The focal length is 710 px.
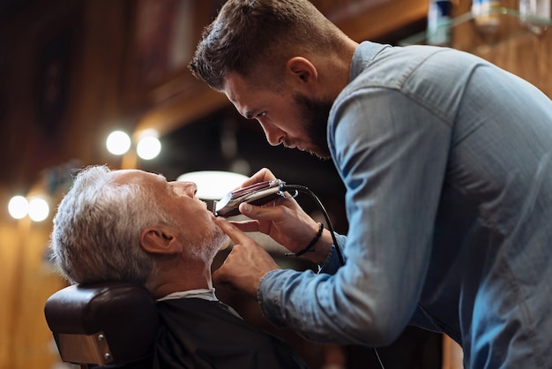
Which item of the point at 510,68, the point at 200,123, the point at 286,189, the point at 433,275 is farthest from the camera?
the point at 200,123

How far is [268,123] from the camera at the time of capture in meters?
1.60

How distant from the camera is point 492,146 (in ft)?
4.08

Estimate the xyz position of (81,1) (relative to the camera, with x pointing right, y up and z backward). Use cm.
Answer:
(-187, 176, -686)

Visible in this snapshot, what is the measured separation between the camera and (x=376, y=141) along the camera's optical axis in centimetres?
118

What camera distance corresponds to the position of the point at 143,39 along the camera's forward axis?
6.03 meters

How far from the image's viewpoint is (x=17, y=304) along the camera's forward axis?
271 inches

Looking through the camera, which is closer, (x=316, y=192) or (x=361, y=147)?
(x=361, y=147)

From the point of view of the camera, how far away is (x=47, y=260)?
636cm

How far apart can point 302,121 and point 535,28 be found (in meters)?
1.41

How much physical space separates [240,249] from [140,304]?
32cm

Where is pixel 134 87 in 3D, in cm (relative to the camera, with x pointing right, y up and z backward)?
(-120, 82, -601)

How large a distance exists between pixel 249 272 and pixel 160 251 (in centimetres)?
49

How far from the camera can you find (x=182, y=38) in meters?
5.47

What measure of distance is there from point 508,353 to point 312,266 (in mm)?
4260

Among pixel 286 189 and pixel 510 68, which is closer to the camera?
pixel 286 189

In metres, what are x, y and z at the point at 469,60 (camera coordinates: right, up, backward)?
(0.35, 0.23, -1.30)

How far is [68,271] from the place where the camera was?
180cm

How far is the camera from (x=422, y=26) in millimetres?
3691

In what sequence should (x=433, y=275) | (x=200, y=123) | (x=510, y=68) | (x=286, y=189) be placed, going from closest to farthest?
(x=433, y=275) → (x=286, y=189) → (x=510, y=68) → (x=200, y=123)

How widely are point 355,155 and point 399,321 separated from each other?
0.28m

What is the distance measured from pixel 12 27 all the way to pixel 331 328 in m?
7.61

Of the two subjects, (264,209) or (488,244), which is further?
(264,209)
